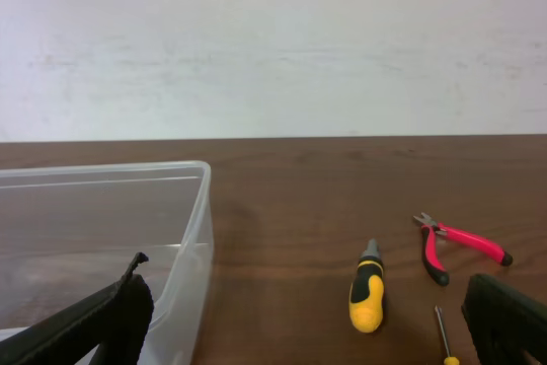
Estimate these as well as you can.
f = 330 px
* **the yellow-handled screwdriver @ (367, 287) horizontal side vs hand:** Right
* **fingertip plane to the yellow-handled screwdriver @ (367, 287):** 14 centimetres
